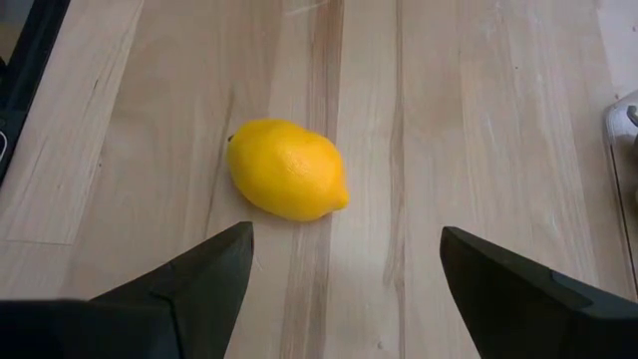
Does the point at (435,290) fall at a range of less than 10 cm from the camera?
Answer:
no
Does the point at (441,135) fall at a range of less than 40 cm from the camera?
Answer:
yes
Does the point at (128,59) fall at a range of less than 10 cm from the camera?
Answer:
no
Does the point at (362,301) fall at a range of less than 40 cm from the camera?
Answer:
yes
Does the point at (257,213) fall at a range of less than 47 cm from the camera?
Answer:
yes
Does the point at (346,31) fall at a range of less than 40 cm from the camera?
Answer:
yes
